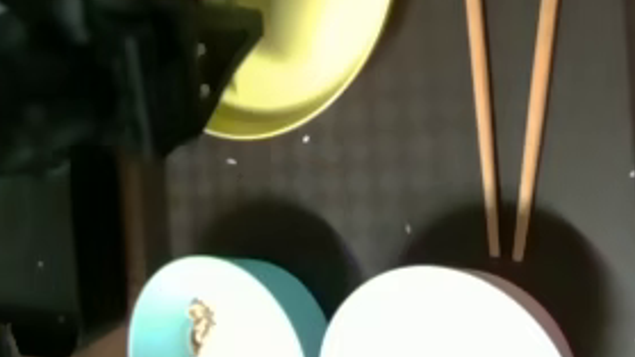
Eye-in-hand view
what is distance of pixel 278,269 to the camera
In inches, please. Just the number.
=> 16.0
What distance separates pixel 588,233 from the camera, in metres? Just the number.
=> 0.324
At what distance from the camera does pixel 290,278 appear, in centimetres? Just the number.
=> 39.8
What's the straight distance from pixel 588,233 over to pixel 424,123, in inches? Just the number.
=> 3.6
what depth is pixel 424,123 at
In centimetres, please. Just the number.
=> 36.1
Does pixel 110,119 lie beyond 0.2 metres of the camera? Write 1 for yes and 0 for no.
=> 1
